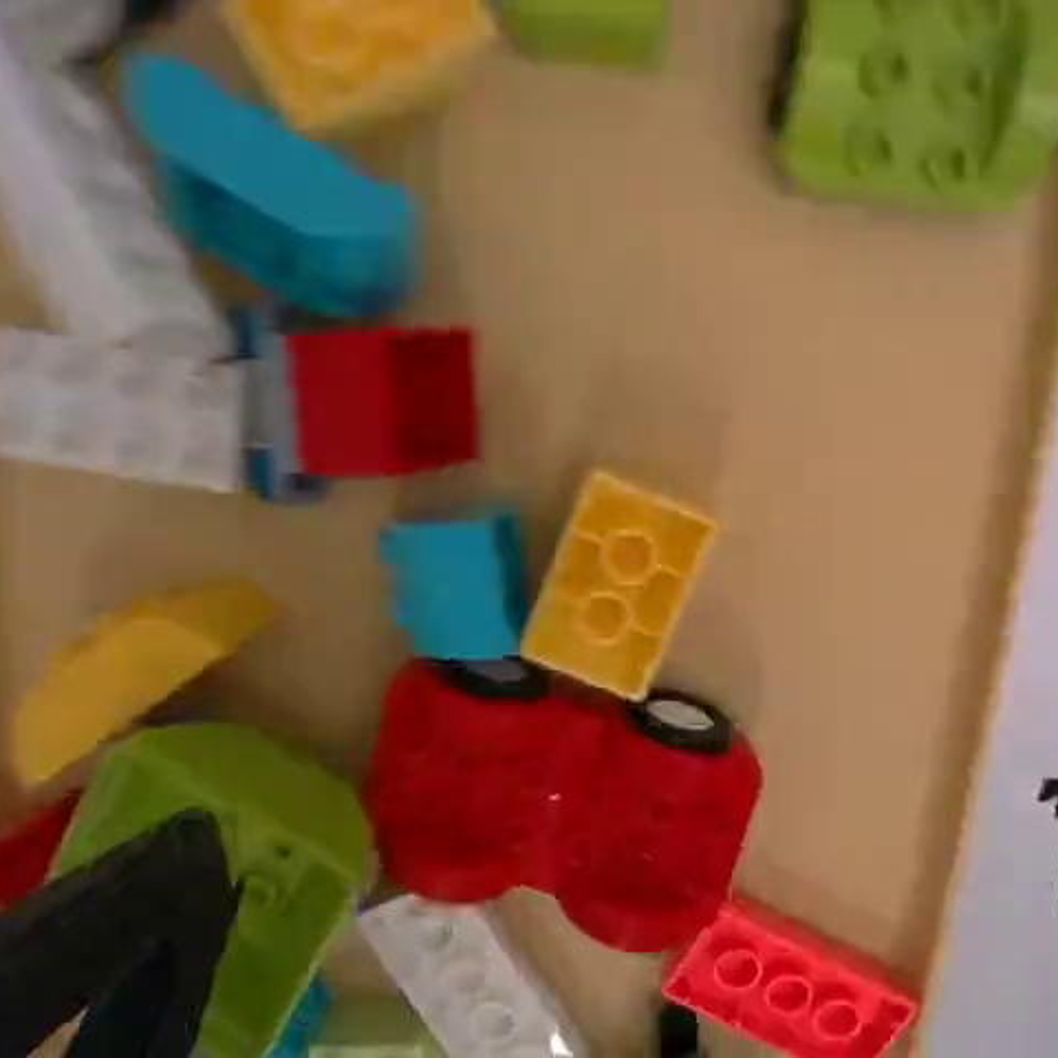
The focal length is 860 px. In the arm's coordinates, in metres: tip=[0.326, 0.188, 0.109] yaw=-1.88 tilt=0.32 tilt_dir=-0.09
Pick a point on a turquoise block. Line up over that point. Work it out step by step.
Turquoise block: pixel (457, 587)
Going straight down, the gripper lands at: (681, 617)
Offset right in the image ≈ -0.053 m
Offset up in the image ≈ 0.007 m
Image right, in the arm's axes = (cos(yaw), sin(yaw)) = (cos(-1.88), sin(-1.88)) = (-0.304, -0.953)
Image up, in the arm's axes = (-sin(yaw), cos(yaw)) = (0.953, -0.304)
Move = offset right × image right + offset up × image up = -0.053 × (-0.304, -0.953) + 0.007 × (0.953, -0.304) = (0.023, 0.048) m
Target = tip + move = (0.326, 0.188) + (0.023, 0.048) = (0.349, 0.236) m
Length of the move = √(0.023² + 0.048²) = 0.053 m
Lined up before moving (within 0.02 m)? 0.053 ≥ 0.02, so no
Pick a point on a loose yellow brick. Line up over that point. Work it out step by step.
Loose yellow brick: pixel (620, 587)
Going straight down, the gripper lands at: (681, 617)
Offset right in the image ≈ -0.015 m
Offset up in the image ≈ 0.007 m
Image right, in the arm's axes = (cos(yaw), sin(yaw)) = (cos(-1.88), sin(-1.88)) = (-0.304, -0.953)
Image up, in the arm's axes = (-sin(yaw), cos(yaw)) = (0.953, -0.304)
Move = offset right × image right + offset up × image up = -0.015 × (-0.304, -0.953) + 0.007 × (0.953, -0.304) = (0.011, 0.012) m
Target = tip + move = (0.326, 0.188) + (0.011, 0.012) = (0.337, 0.200) m
Length of the move = √(0.011² + 0.012²) = 0.016 m
Lined up before moving (within 0.02 m)? 0.016 < 0.02, so yes
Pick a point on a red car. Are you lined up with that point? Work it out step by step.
Red car: pixel (565, 807)
Going straight down, the gripper lands at: (681, 617)
Offset right in the image ≈ -0.028 m
Offset up in the image ≈ -0.049 m
Image right, in the arm's axes = (cos(yaw), sin(yaw)) = (cos(-1.88), sin(-1.88)) = (-0.304, -0.953)
Image up, in the arm's axes = (-sin(yaw), cos(yaw)) = (0.953, -0.304)
Move = offset right × image right + offset up × image up = -0.028 × (-0.304, -0.953) + (-0.049) × (0.953, -0.304) = (-0.038, 0.042) m
Target = tip + move = (0.326, 0.188) + (-0.038, 0.042) = (0.288, 0.230) m
Length of the move = √((-0.038)² + 0.042²) = 0.057 m
Lined up (within 0.02 m)? 0.057 ≥ 0.02, so no
